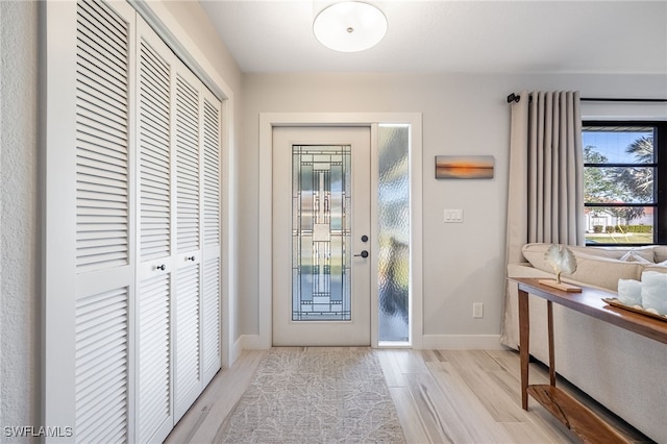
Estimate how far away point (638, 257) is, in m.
1.912
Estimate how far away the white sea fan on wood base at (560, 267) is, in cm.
162.0
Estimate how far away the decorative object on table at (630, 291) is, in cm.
122.1
